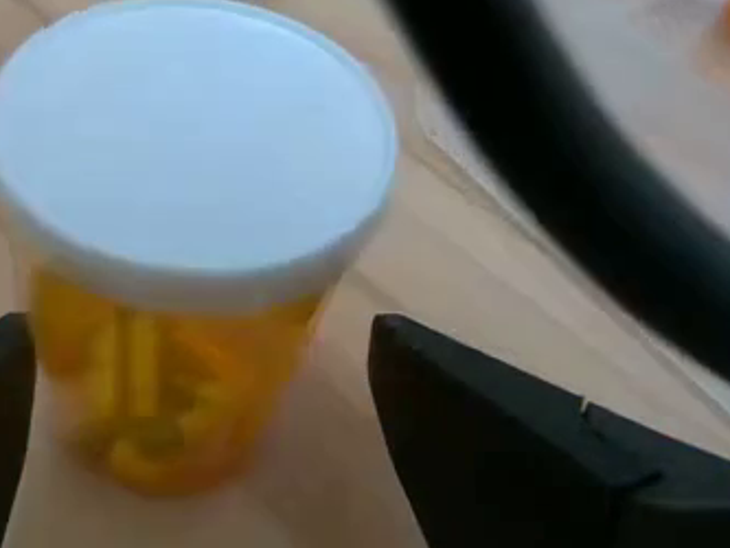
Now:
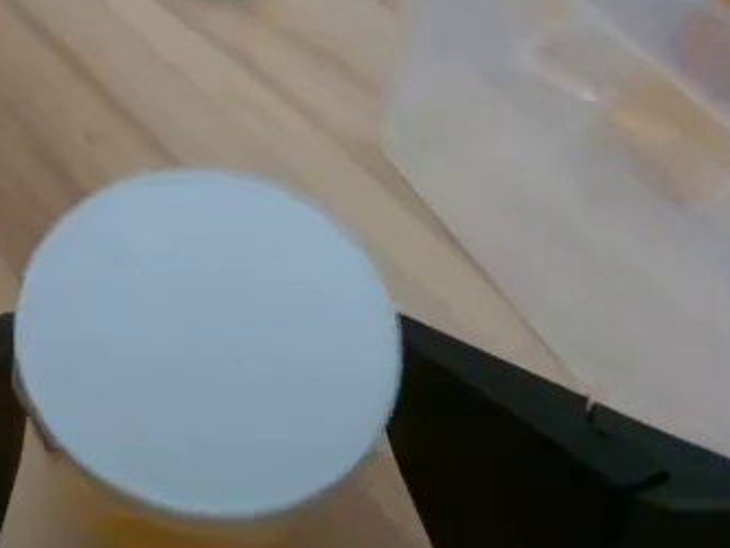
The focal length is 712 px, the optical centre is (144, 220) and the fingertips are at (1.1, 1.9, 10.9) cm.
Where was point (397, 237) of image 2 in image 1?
[459, 226]
